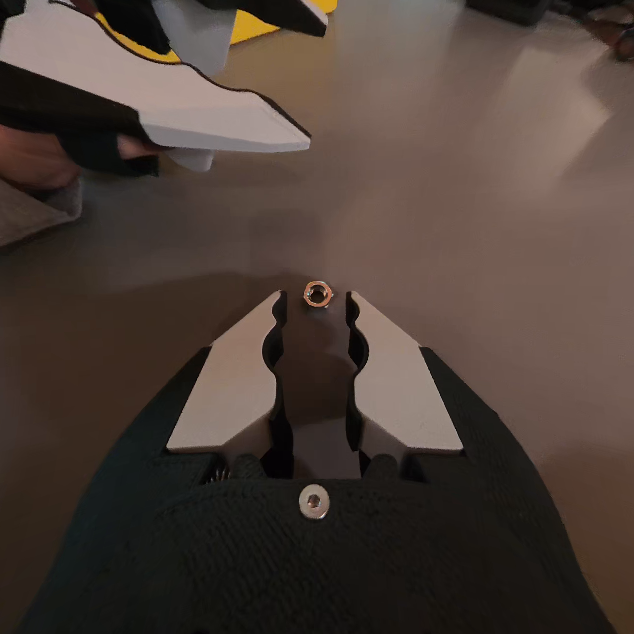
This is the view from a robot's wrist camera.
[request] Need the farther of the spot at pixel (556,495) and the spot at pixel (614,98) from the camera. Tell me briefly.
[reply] I think the spot at pixel (614,98).
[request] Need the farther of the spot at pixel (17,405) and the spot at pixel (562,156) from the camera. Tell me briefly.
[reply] I think the spot at pixel (562,156).
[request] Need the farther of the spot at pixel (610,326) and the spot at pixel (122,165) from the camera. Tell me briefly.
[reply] I think the spot at pixel (610,326).
